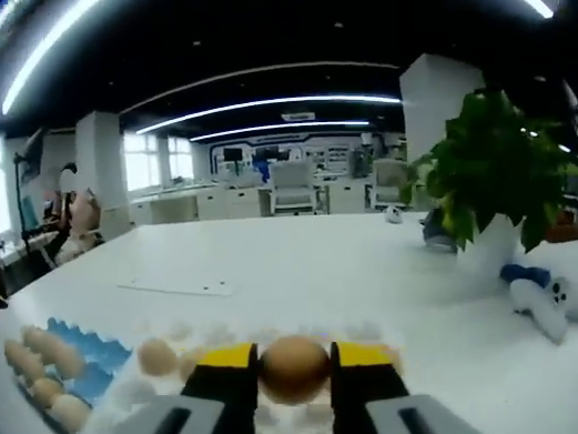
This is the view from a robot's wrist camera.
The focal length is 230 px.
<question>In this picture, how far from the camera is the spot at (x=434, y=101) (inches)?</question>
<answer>It's about 90.4 in away.</answer>
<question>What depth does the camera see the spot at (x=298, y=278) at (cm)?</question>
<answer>41.7 cm or so.</answer>
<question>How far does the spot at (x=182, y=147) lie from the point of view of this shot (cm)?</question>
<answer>592.7 cm or so.</answer>
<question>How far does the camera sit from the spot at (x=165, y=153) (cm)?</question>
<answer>Somewhere near 574.8 cm.</answer>
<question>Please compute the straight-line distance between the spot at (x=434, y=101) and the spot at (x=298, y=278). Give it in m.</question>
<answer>Around 3.083 m.</answer>
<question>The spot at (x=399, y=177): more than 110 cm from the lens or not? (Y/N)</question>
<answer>Y</answer>
